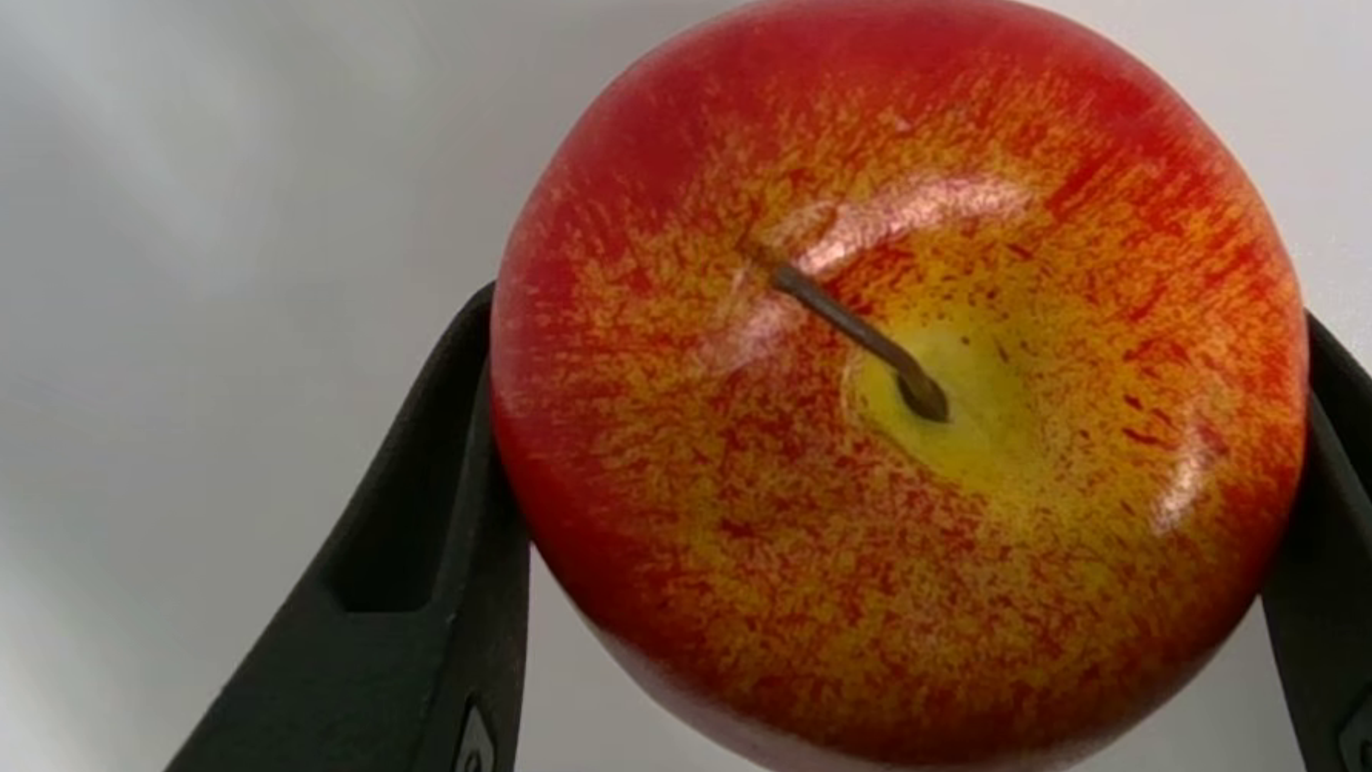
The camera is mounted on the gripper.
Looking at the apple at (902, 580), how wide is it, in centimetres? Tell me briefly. The span of the apple at (902, 580) from edge to edge is 7.0 cm.
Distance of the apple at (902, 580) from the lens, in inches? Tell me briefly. Relative to the camera, the apple at (902, 580) sits at a depth of 3.0 in.
